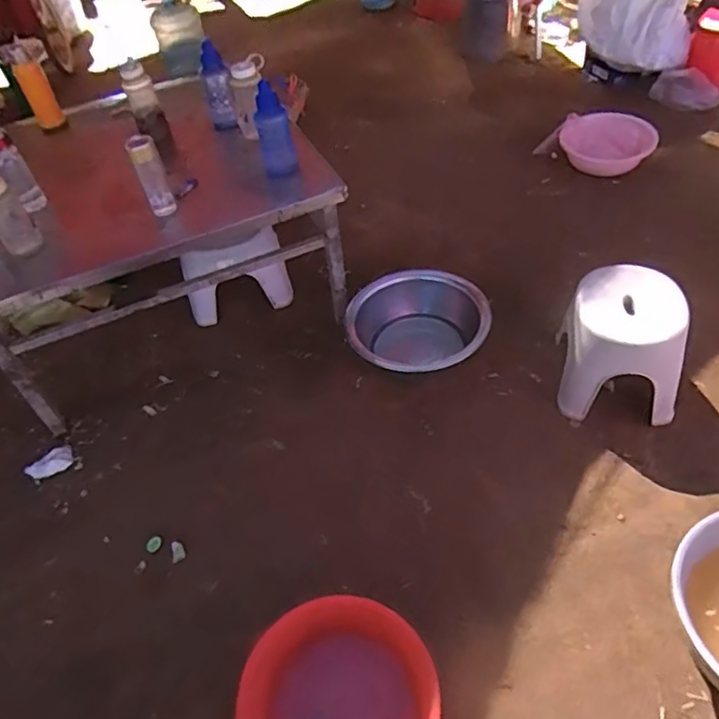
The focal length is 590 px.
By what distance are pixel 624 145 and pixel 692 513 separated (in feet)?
5.67

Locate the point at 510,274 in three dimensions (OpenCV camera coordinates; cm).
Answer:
(54.7, -30.6, 214.1)

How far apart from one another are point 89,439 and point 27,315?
53.9 cm

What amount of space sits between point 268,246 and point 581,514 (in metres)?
1.21

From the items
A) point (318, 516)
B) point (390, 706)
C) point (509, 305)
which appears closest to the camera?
point (390, 706)

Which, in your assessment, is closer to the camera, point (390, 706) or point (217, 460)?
point (390, 706)

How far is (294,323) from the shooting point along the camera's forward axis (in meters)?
2.04

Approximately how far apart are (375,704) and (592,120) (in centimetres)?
247.6

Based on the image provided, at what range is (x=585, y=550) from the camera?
139.7 cm

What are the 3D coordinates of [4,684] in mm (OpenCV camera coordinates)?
(-805, 737, 1341)

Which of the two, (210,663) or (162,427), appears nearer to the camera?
(210,663)

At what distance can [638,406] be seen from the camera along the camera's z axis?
167.2 cm

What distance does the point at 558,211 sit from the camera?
237.1cm

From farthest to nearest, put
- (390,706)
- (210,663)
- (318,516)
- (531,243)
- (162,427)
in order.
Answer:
(531,243)
(162,427)
(318,516)
(210,663)
(390,706)

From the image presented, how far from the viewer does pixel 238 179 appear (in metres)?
2.14

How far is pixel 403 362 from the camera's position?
5.968 ft

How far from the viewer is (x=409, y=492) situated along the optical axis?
1.53 m

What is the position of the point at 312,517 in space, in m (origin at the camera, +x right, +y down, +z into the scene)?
(-0.120, 0.400, 1.500)

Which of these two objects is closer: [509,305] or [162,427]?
[162,427]

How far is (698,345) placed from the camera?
1814 mm

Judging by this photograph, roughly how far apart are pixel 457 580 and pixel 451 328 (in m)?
0.73

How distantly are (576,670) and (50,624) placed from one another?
120.8 cm

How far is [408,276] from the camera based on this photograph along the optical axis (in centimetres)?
183.4
